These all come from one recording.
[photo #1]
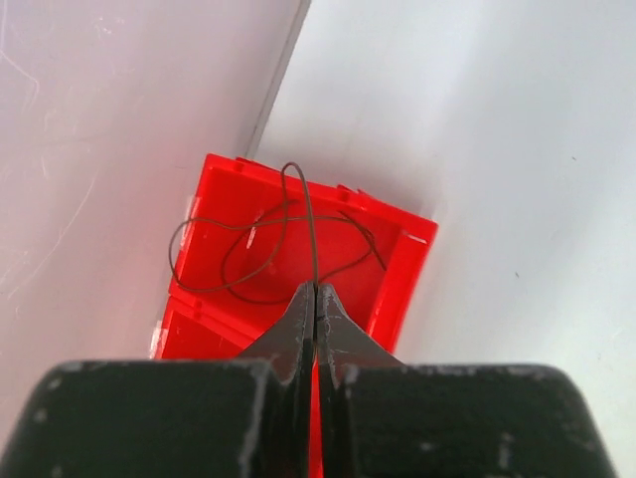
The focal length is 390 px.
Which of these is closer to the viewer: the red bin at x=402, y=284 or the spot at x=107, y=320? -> the red bin at x=402, y=284
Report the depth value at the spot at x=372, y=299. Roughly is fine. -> 33 centimeters
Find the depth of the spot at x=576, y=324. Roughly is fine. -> 27 centimeters
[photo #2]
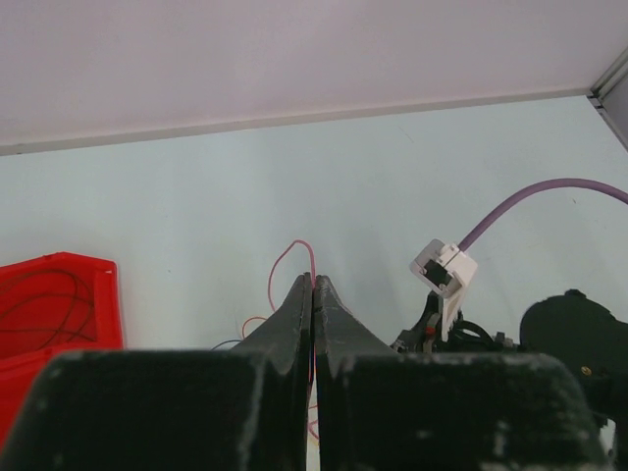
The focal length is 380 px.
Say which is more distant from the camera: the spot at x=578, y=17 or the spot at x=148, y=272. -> the spot at x=578, y=17
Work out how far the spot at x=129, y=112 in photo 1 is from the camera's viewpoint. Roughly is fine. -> 31 centimeters
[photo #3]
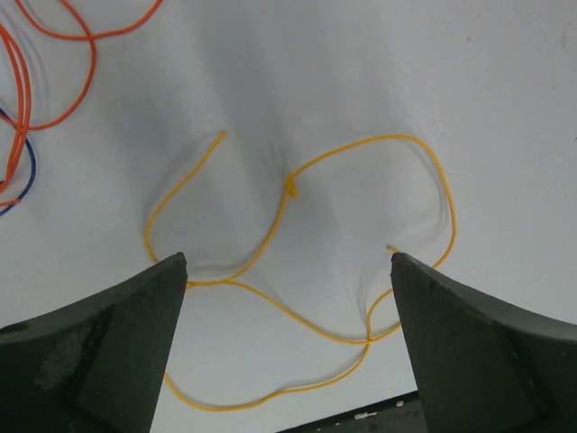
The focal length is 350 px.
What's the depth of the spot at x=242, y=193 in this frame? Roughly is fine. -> 19 centimeters
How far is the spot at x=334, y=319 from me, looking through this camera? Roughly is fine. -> 22 centimeters
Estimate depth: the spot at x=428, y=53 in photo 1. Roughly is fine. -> 31 centimeters
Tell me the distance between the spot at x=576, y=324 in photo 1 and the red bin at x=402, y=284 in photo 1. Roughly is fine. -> 12 centimeters
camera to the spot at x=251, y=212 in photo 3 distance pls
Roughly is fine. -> 19 centimeters
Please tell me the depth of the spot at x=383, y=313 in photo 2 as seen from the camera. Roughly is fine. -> 53 centimeters
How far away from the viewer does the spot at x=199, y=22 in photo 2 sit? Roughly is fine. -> 51 centimeters
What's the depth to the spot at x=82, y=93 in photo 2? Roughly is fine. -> 57 centimeters
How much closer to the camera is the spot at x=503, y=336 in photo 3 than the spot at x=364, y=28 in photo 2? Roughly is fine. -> 50 centimeters
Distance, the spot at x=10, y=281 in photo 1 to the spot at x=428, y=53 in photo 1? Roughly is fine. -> 36 centimeters
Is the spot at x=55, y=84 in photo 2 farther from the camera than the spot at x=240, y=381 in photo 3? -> yep
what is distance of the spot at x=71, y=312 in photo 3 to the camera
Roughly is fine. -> 9 centimeters
